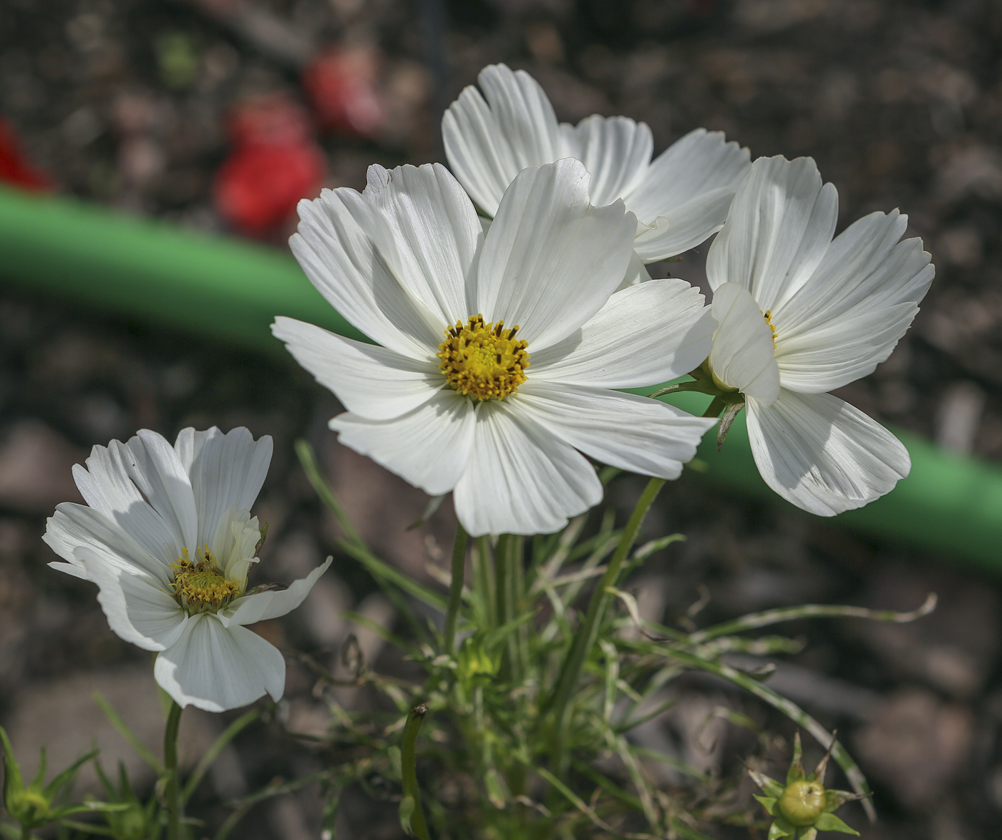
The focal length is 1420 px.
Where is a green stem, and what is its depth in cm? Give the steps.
Location: (595, 619)
Opposite edges: (553, 767), (651, 479)
Apparent size = √((651 - 553)² + (767 - 479)²) = 304 px
True size ≈ 5.3 cm
Distance from the camera = focal length × true size / apparent size = 1420 × 5.3 / 304 = 24.8 cm
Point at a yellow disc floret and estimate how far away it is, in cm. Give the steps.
Location: (483, 358)
Opposite edges: (439, 345), (524, 373)
Apparent size = √((524 - 439)² + (373 - 345)²) = 89 px
True size ≈ 1.5 cm
Distance from the camera = focal length × true size / apparent size = 1420 × 1.5 / 89 = 23.9 cm
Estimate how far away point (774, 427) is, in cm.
22.0
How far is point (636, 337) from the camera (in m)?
0.220
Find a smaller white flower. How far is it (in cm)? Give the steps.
Location: (811, 331)
Opposite edges: (794, 160), (829, 514)
Apparent size = √((829 - 794)² + (514 - 160)²) = 356 px
True size ≈ 5.5 cm
Distance from the camera = focal length × true size / apparent size = 1420 × 5.5 / 356 = 21.9 cm
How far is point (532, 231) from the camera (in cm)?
22.7
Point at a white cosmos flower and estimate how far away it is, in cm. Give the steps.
Location: (495, 343)
Opposite edges: (300, 231), (693, 451)
Apparent size = √((693 - 300)² + (451 - 231)²) = 450 px
True size ≈ 7.1 cm
Distance from the camera = focal length × true size / apparent size = 1420 × 7.1 / 450 = 22.4 cm
